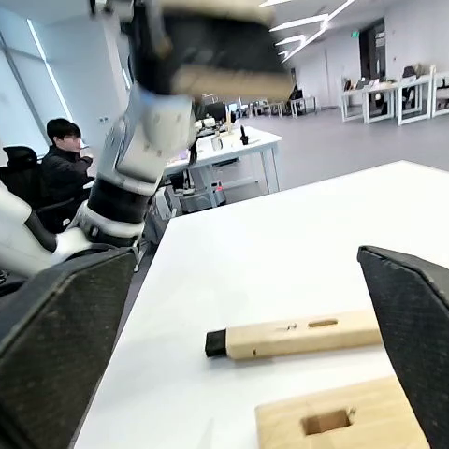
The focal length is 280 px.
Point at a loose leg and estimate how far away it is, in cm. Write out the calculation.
Position in the image: (297, 334)
Edge pixels: (290, 320), (294, 353)
Span in the image = √((294 − 290)² + (353 − 320)²) = 33 px
Physical span ≈ 3.4 cm
Distance = focal length × physical span ÷ span in the image = 280 × 3.4 ÷ 33 = 28.8 cm
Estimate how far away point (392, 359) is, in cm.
8.0
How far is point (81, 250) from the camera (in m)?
0.30
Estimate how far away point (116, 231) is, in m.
0.32
